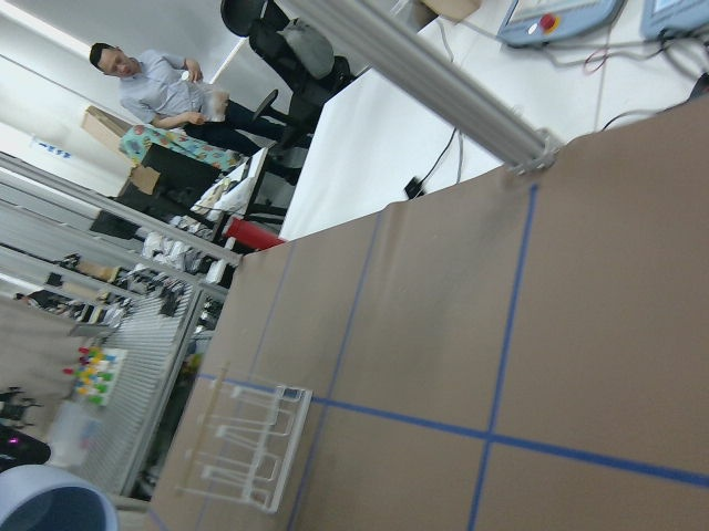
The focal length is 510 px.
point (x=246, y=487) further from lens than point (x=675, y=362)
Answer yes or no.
yes
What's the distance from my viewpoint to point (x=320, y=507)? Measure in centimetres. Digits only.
85.6
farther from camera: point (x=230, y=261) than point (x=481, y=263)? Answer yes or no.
yes
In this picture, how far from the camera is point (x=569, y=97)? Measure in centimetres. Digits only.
88.6
